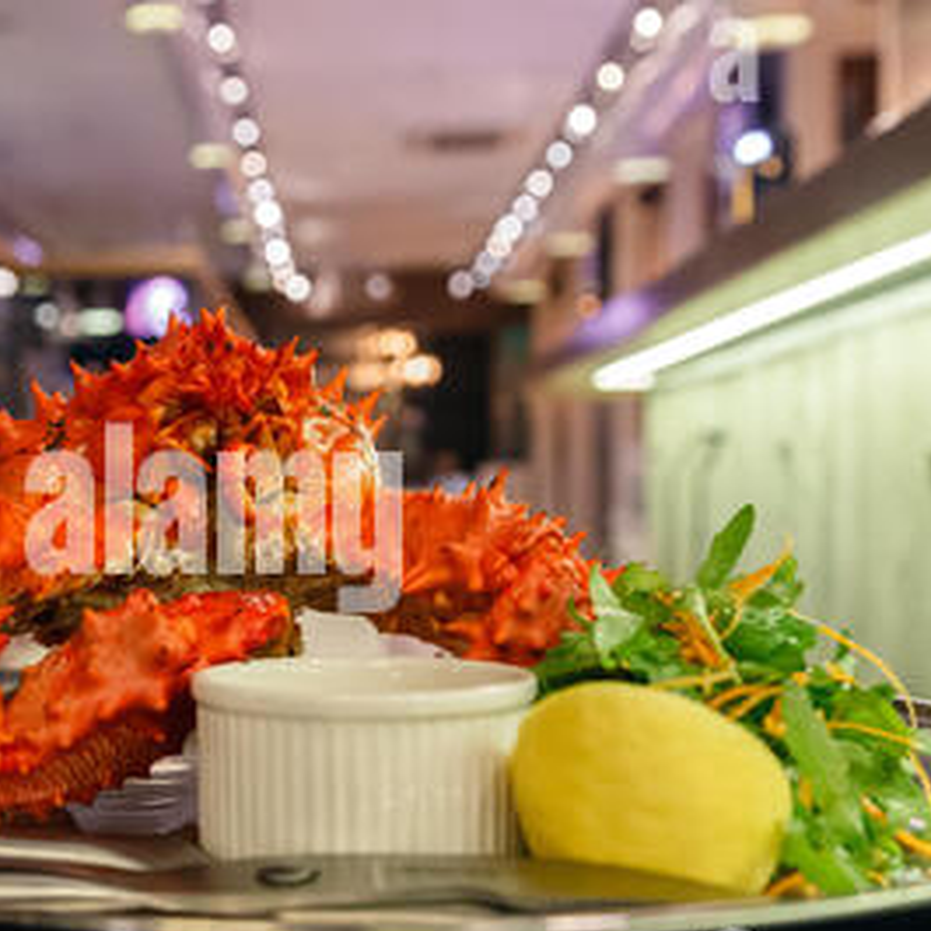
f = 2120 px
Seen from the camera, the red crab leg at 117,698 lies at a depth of 49.7 cm.
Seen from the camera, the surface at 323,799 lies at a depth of 46.9 cm.
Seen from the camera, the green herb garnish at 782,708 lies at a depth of 45.7 cm.
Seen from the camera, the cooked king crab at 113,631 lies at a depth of 50.2 cm.
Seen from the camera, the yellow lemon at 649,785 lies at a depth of 43.2 cm.
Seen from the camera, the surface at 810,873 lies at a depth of 43.4 cm.
